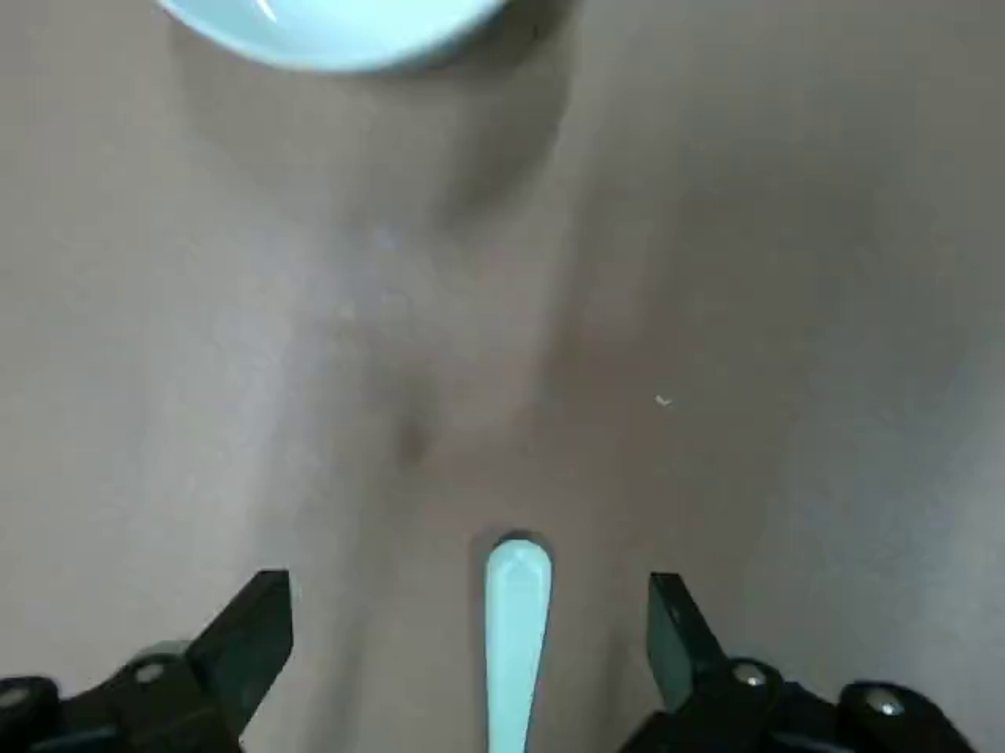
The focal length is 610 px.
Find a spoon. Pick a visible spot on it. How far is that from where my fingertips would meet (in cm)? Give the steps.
Where the fingertips would meet: pixel (473, 582), depth ≈ 15.6 cm
Spoon: pixel (515, 643), depth ≈ 20.8 cm
Forward = object depth − fingertip depth = 20.8 − 15.6 = 5.2 cm
Right of the fingertips ≈ 1.2 cm
Down from the fingertips ≈ 3.8 cm
Straight-line distance = √(forward² + right² + down²) = √(5.2² + 1.2² + 3.8²) = 6.6 cm
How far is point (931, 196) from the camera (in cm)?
18.6
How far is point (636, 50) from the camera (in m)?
0.178
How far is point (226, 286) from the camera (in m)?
0.191
